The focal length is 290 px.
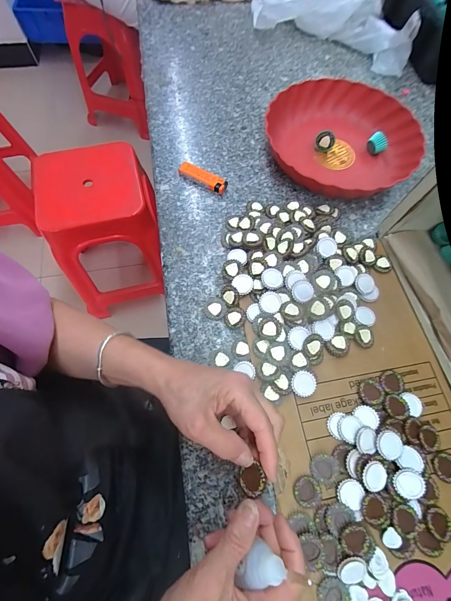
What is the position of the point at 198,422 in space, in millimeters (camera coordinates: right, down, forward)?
(-21, 97, 227)

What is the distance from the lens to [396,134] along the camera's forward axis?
476mm

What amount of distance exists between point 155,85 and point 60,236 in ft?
1.412

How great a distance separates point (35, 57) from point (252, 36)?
175.1 centimetres

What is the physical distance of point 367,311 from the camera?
370 mm

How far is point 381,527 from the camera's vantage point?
0.281 meters

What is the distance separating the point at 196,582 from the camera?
0.638ft

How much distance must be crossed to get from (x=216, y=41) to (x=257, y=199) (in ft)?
1.361

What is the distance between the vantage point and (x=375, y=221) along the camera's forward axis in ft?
1.439

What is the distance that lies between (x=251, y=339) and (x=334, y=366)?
104mm

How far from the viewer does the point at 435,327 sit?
1.125 ft

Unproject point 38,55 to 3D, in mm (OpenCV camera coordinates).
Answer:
(-1081, -1417, 1648)

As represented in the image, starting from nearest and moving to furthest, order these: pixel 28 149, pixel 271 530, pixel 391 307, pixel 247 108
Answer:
1. pixel 271 530
2. pixel 391 307
3. pixel 247 108
4. pixel 28 149

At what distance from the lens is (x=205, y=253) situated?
40.8 cm

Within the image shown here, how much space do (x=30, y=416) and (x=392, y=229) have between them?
456mm

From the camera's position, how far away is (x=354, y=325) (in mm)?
356

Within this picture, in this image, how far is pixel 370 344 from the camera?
13.78 inches

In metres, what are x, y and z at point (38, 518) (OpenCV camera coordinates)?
(-0.137, 0.161, 0.210)

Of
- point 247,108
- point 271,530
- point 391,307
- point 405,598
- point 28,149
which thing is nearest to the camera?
point 271,530

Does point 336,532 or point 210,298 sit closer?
point 336,532

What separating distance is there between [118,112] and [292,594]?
1781 mm

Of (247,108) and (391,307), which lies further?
(247,108)

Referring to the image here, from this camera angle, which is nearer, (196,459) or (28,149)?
(196,459)
